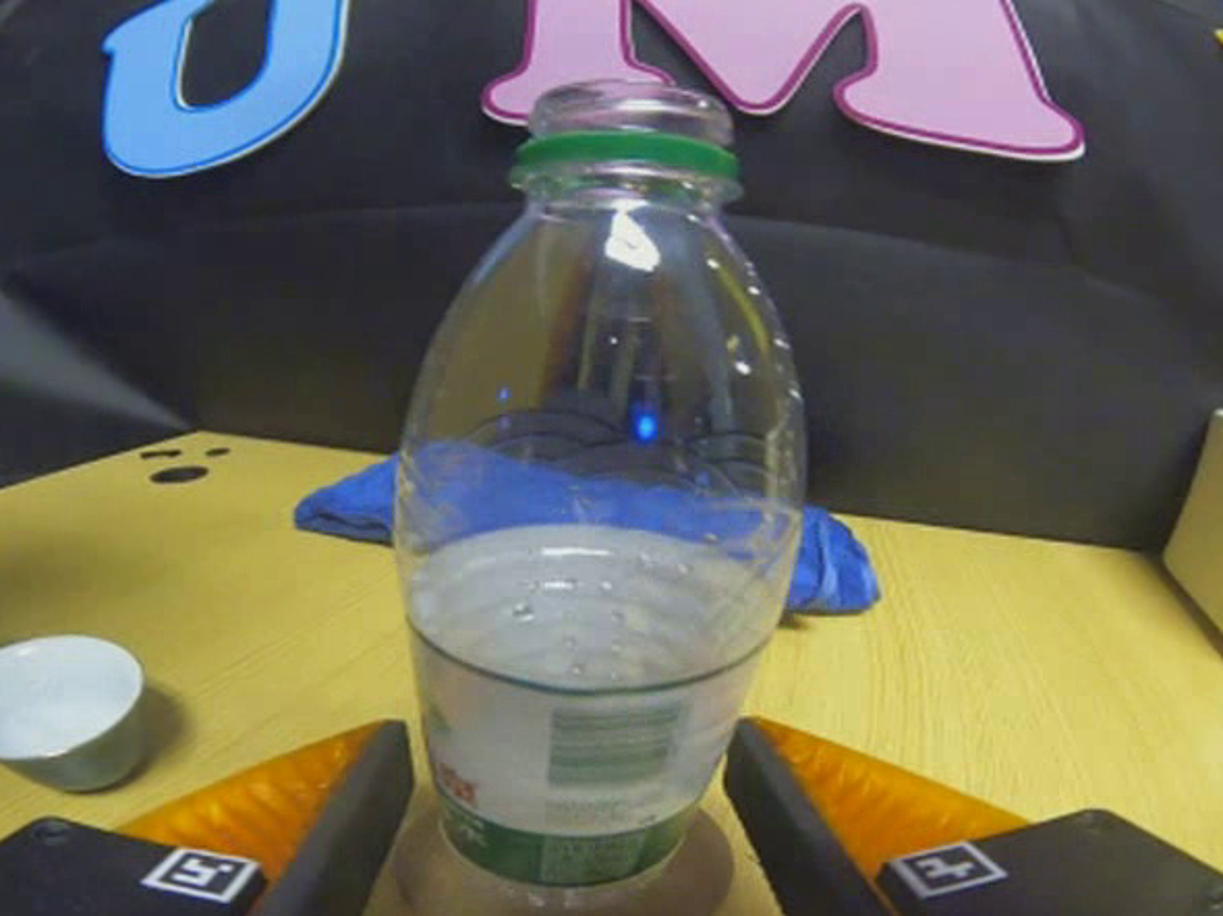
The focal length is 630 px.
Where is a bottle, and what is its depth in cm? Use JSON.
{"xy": [604, 456], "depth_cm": 8.5}
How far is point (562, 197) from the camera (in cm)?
8.6
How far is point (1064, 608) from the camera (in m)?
0.30
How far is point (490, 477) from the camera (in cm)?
9.0
